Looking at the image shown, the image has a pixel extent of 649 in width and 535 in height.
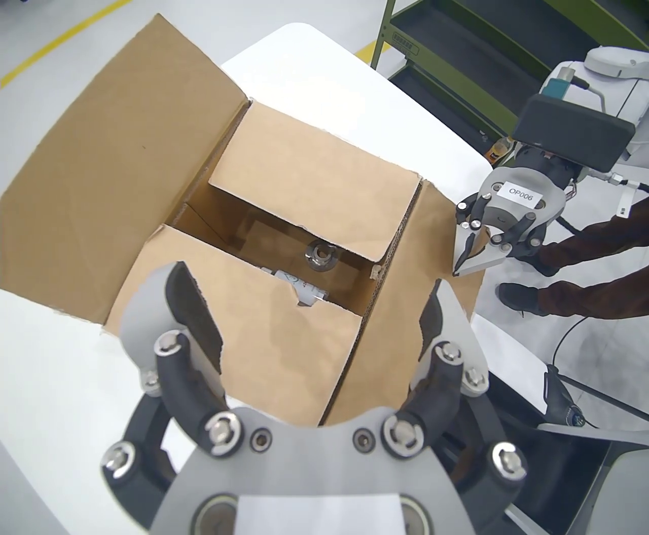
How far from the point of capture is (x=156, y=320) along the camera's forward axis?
0.077 m

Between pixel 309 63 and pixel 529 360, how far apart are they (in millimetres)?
954

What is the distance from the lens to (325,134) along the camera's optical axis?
0.958 feet

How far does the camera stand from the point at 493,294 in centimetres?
109.6

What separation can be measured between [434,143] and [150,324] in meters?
0.584

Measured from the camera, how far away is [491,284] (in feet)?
3.625

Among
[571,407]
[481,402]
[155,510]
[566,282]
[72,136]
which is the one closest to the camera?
[155,510]

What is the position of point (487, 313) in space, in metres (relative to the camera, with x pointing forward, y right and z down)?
(1.073, 0.781, 0.198)

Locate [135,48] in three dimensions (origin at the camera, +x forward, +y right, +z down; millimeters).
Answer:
(219, -180, -221)

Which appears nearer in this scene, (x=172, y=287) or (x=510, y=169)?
(x=172, y=287)

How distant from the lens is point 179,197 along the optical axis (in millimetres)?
262

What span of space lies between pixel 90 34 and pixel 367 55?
5.626 feet

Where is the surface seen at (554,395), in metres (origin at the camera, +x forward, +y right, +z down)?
(0.639, 0.689, 0.360)

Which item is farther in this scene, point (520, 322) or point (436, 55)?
point (520, 322)

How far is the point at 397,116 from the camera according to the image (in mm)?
500

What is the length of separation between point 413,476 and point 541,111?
0.225m

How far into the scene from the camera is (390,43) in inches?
32.42

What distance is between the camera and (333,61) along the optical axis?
0.522 meters

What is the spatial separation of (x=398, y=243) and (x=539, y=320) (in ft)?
4.245

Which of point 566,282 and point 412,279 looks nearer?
point 412,279

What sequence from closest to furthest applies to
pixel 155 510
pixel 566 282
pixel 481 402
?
pixel 155 510 < pixel 481 402 < pixel 566 282

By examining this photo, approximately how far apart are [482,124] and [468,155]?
2.726ft

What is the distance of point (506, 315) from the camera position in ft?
3.536
